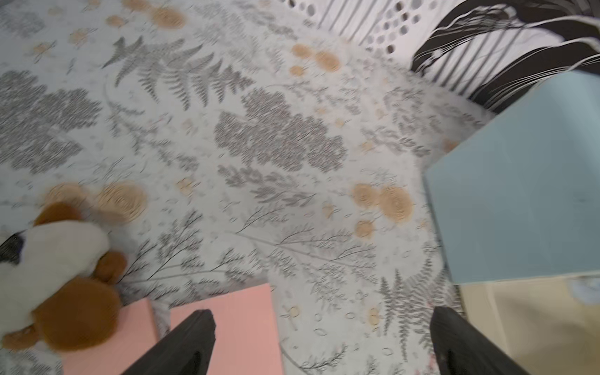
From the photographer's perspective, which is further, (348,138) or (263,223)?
(348,138)

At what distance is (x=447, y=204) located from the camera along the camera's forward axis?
10.10 inches

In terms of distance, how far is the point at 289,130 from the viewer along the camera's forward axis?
0.289 meters

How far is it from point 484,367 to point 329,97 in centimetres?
30.7

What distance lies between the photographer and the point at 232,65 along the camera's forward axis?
1.017 feet

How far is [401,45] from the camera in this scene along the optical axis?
0.364 meters

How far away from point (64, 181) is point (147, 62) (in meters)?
0.148

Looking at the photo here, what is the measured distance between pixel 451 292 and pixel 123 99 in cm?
40.3

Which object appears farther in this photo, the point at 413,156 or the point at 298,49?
the point at 298,49

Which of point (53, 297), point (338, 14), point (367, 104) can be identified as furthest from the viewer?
point (338, 14)

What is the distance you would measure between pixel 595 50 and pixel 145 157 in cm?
57.7

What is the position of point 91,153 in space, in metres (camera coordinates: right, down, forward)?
(-0.193, -0.030, 0.237)

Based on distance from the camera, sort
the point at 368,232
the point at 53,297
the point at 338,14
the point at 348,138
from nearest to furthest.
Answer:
the point at 53,297, the point at 368,232, the point at 348,138, the point at 338,14

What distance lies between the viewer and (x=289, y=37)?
0.351 m

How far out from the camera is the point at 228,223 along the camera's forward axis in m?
0.236

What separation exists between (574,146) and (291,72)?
29.4cm

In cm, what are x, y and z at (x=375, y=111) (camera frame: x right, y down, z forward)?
(10.8, -10.1, 32.9)

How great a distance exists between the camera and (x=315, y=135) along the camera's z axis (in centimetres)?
29.4

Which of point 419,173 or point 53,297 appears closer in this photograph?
point 53,297

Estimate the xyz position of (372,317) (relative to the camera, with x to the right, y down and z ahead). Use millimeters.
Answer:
(71, 118, 226)

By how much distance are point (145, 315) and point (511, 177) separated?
0.310m

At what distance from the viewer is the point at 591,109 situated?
144 millimetres

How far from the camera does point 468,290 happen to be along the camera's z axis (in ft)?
0.759
